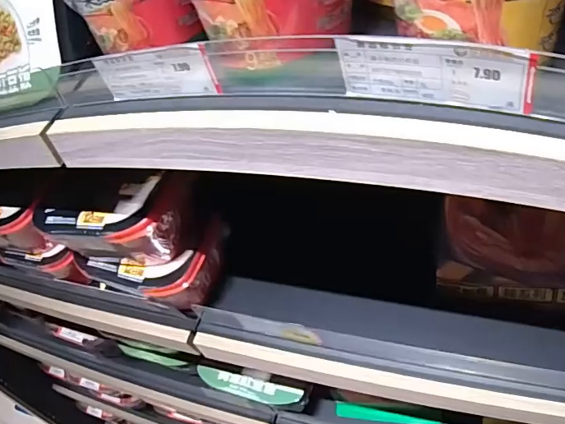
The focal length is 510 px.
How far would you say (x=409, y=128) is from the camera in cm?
23.4

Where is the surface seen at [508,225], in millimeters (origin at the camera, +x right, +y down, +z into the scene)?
(201, 9, 421)

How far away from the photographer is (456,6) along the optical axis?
0.212m

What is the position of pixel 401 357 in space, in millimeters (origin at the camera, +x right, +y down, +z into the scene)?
(111, 138, 457)

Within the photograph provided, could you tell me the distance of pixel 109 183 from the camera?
1.642ft

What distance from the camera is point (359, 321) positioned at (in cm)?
54.3

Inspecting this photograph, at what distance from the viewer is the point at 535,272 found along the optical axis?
0.420 meters

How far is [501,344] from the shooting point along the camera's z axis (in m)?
0.473

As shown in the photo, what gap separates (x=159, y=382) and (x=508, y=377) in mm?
657

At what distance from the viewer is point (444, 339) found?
0.498 metres

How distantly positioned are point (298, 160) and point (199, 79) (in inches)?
3.37

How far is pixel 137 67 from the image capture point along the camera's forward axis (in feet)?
0.999

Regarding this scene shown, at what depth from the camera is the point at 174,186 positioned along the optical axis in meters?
0.506

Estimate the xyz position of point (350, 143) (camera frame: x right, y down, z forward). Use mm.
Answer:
(32, -34, 250)

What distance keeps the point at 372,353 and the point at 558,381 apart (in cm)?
18.2
